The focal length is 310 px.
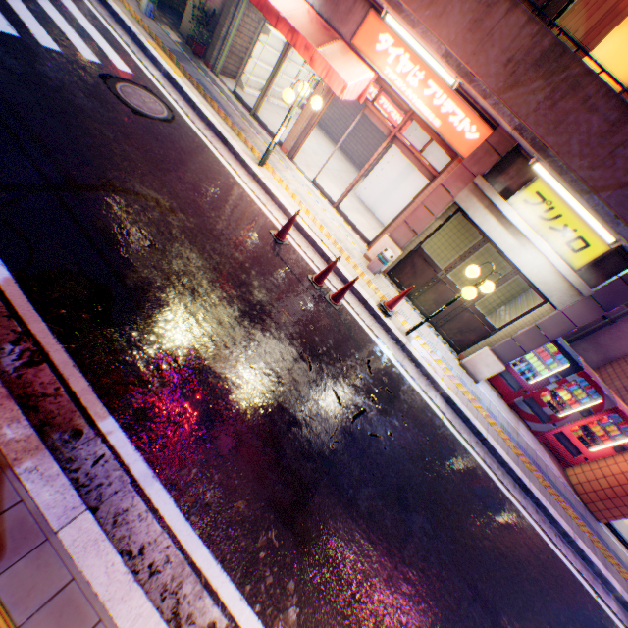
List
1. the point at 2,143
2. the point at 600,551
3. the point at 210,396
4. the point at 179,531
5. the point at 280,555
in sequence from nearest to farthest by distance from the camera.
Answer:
the point at 179,531
the point at 280,555
the point at 210,396
the point at 2,143
the point at 600,551

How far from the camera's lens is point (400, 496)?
4879mm

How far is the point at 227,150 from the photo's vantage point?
323 inches

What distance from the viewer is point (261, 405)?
4.32 metres

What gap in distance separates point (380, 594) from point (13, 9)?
11.9 m

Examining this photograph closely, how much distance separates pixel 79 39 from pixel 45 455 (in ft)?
30.0

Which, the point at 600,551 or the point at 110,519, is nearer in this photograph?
the point at 110,519

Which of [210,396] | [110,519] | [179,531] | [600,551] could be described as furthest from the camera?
[600,551]

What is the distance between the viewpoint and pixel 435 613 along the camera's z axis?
4.06 metres

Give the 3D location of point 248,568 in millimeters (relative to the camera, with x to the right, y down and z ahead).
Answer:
(-651, 2539, 3131)

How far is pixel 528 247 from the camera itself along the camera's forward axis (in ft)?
23.1

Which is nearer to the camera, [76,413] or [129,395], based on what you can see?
[76,413]

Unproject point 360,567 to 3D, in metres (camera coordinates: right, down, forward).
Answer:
(0.57, 3.09, 3.82)

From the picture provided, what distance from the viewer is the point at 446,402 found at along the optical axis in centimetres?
735

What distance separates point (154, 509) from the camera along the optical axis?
296 centimetres

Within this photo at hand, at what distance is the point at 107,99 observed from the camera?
636 cm

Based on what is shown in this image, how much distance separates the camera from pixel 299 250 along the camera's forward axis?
24.5 ft

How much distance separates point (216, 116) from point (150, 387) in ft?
26.4

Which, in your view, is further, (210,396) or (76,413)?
(210,396)

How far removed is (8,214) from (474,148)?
8399 mm

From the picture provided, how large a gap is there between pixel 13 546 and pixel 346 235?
28.1 feet

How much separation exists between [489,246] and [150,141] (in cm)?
981

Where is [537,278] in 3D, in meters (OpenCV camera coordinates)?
(5.08, -0.81, 7.14)
